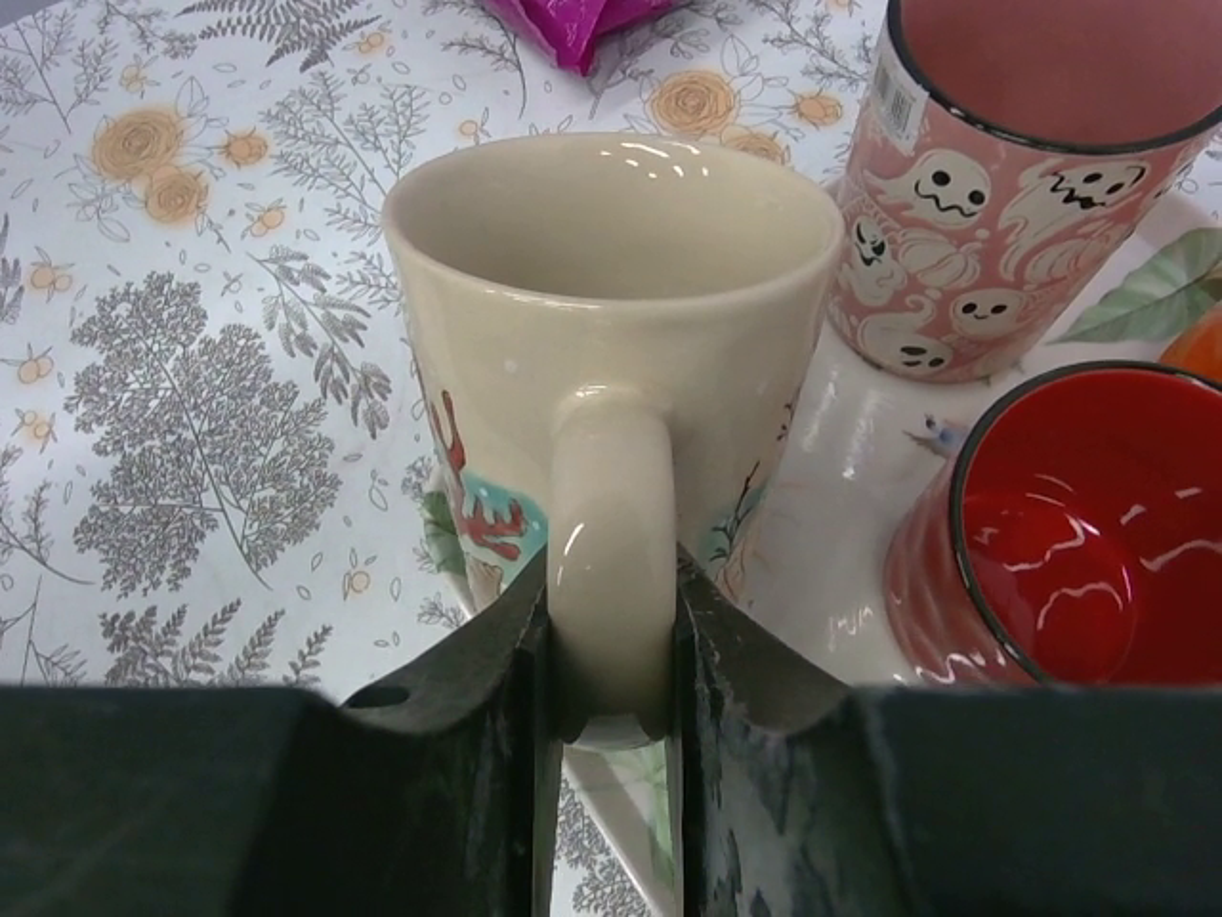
So which is further, the leaf-print tray at pixel (871, 438) or the handle at pixel (613, 463)? The leaf-print tray
In the real world, how wide is the handle at pixel (613, 463)? Roughly is fine. 0.02 m
What is the maximum extent of the handle at pixel (613, 463)? Roughly is fine. 0.05 m
For this image, determine the depth of the cream mug at pixel (527, 268). Roughly is fine. 0.19 m
Q: distance between the cream mug at pixel (527, 268) and the handle at pixel (613, 463)? Roughly is fine. 0.09 m
